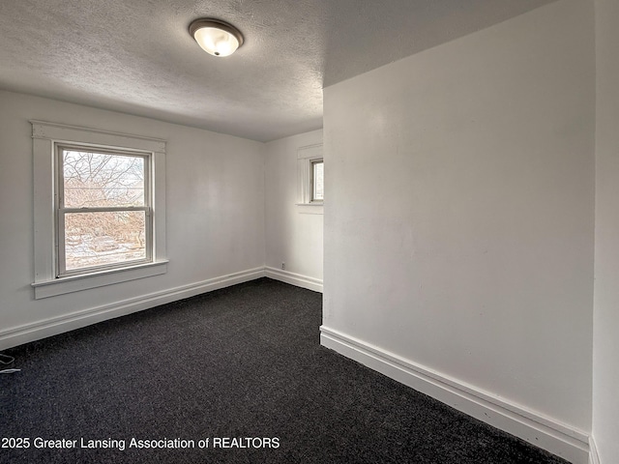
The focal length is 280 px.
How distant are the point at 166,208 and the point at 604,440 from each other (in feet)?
13.4

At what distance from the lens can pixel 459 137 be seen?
5.52ft

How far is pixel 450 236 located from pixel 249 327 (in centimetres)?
214

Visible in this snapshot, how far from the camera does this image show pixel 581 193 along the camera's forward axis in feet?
4.35

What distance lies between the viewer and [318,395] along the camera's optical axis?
6.13 ft

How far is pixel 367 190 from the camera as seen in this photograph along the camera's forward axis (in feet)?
7.05

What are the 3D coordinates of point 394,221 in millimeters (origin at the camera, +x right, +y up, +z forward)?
(616, 74, 2008)

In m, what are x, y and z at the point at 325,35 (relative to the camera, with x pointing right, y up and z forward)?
(0.10, 1.18, 1.66)

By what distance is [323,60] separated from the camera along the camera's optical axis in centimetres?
195

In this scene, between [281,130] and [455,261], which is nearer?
[455,261]

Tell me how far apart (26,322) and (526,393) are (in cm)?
401

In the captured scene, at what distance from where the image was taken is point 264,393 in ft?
6.19

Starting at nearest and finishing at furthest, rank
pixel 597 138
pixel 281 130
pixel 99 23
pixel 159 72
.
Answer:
pixel 597 138 < pixel 99 23 < pixel 159 72 < pixel 281 130

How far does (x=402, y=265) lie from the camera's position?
1979 millimetres

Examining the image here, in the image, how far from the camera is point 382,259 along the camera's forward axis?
2090mm

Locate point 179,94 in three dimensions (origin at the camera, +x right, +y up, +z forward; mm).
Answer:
(-1208, 1280, 2561)

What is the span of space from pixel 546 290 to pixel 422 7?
1.60 metres

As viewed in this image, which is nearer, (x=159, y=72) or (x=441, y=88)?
(x=441, y=88)

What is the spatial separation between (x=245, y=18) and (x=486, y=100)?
1428 millimetres

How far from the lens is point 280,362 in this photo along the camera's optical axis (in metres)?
2.26

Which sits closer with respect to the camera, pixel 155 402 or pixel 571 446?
pixel 571 446

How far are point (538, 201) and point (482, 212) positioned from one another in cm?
26

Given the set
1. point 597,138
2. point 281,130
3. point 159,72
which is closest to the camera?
point 597,138
